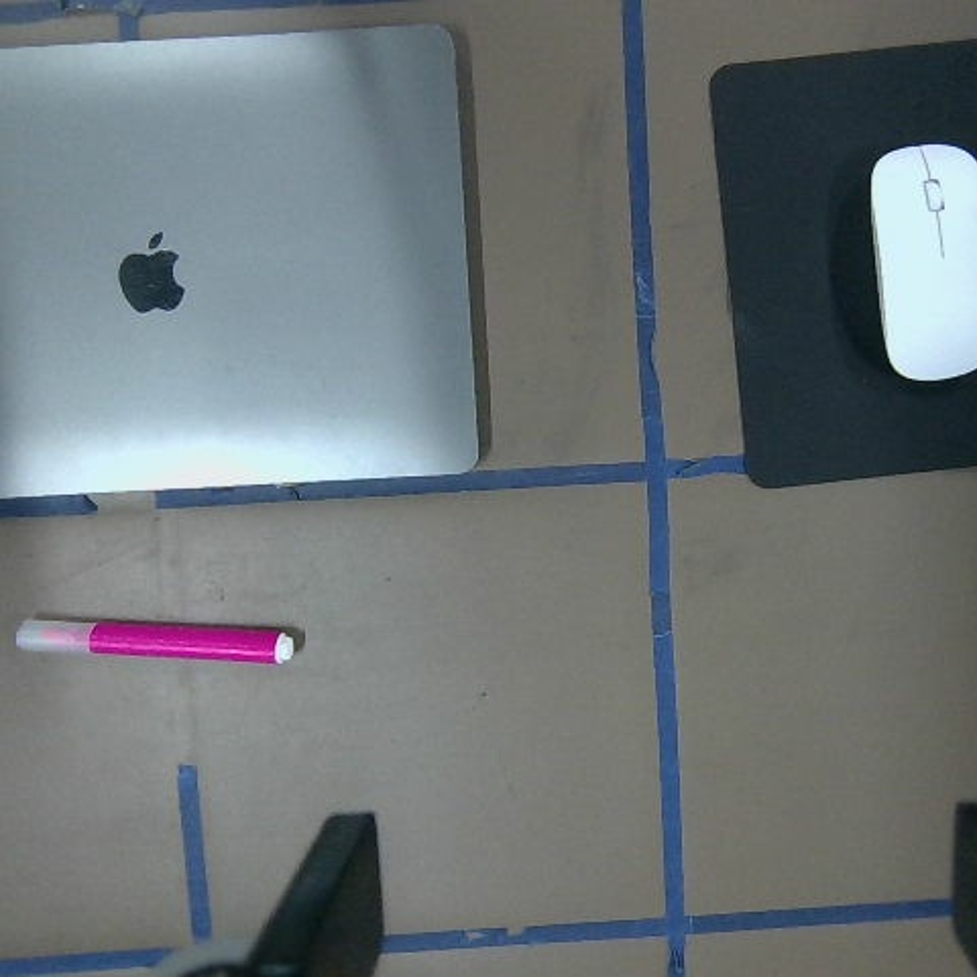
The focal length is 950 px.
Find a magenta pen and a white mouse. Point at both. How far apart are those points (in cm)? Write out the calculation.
Magenta pen: pixel (263, 646), depth ~ 46.1 cm
White mouse: pixel (933, 204), depth ~ 43.8 cm
Gap across the image ~ 38.1 cm
Depth gap = 46.1 - 43.8 = 2.3 cm
Straight-line distance = sqrt(gap across the image**2 + depth gap**2) = sqrt(38.1**2 + 2.3**2) = 38.2 cm
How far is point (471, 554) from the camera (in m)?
0.469
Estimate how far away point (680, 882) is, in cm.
49.0
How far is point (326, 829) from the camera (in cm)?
14.1
